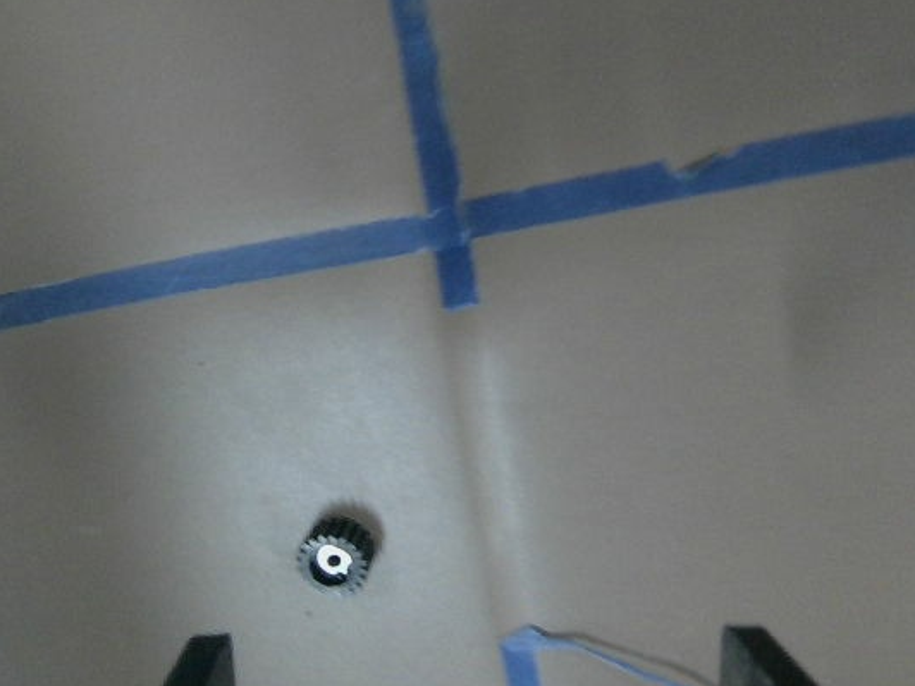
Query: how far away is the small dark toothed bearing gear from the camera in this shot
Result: 9.2 in
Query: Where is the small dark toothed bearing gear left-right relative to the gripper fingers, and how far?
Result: Left: 1.3 in
